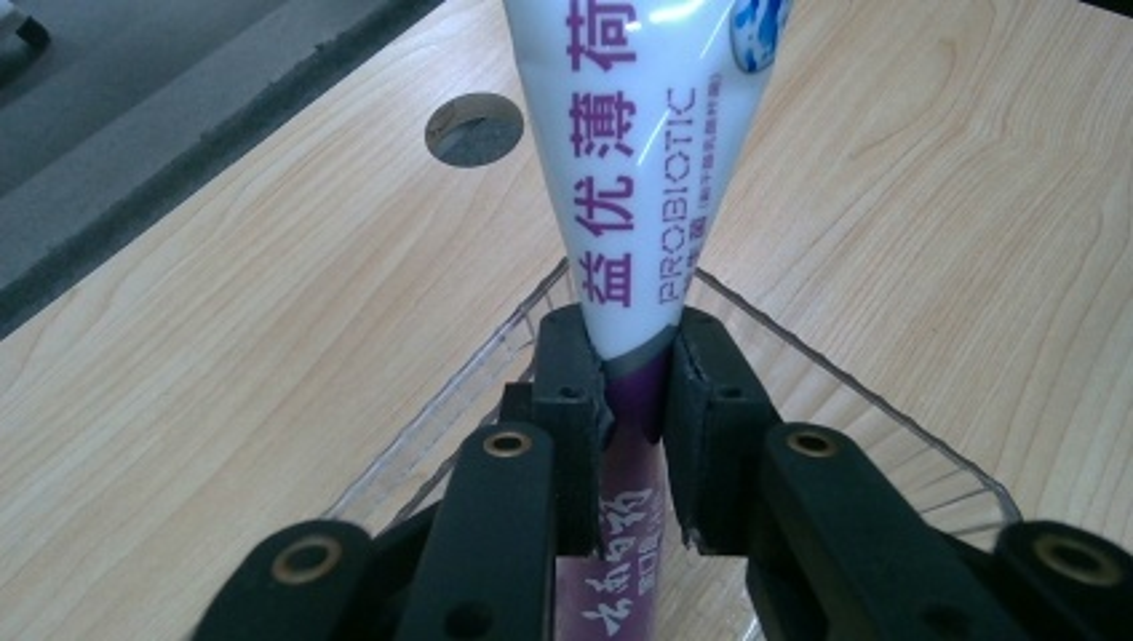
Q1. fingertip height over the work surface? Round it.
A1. 10 cm

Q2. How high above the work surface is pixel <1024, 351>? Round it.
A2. 0 cm

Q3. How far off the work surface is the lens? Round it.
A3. 21 cm

